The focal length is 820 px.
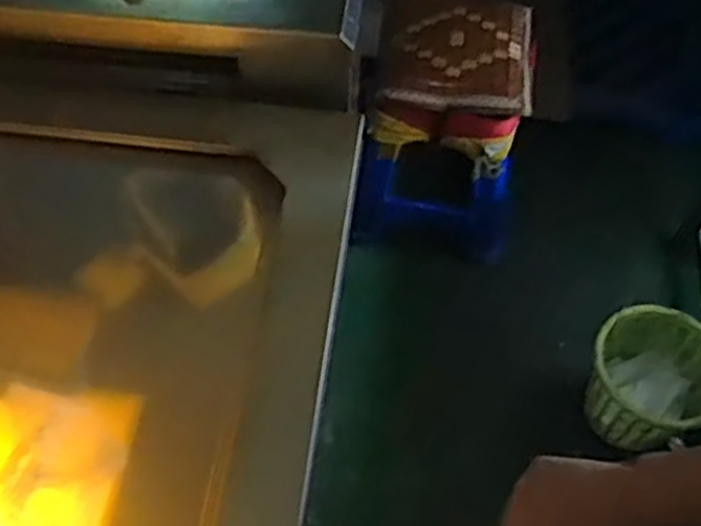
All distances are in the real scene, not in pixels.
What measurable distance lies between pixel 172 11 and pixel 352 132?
253 millimetres

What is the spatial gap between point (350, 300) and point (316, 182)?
39.84 inches

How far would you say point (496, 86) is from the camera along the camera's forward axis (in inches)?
61.51

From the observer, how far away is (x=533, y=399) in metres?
1.93

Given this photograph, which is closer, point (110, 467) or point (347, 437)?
point (110, 467)

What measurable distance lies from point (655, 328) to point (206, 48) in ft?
3.74

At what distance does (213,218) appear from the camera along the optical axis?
3.180ft

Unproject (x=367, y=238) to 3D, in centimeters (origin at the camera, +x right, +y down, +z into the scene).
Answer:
(3.9, -5.7, 191.0)

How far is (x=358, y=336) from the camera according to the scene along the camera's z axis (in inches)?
74.41

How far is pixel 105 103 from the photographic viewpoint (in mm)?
980

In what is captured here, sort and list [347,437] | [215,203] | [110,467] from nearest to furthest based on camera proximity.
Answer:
[110,467] → [215,203] → [347,437]

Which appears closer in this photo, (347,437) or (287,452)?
(287,452)

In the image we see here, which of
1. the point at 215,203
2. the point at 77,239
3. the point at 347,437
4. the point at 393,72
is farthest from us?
the point at 347,437

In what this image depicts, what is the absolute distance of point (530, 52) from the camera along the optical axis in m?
1.61

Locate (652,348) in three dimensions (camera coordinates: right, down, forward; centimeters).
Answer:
(62.7, 17.8, 173.6)

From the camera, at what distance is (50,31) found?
0.95 metres

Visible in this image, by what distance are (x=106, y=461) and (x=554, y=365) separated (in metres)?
1.30

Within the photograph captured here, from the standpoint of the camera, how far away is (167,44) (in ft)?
3.10

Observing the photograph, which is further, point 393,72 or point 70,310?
point 393,72

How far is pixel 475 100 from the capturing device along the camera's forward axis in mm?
1572

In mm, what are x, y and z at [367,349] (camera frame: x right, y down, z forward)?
(38, 200, 1894)

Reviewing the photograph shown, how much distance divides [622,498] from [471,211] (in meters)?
1.36

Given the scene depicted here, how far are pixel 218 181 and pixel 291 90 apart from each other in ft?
0.45
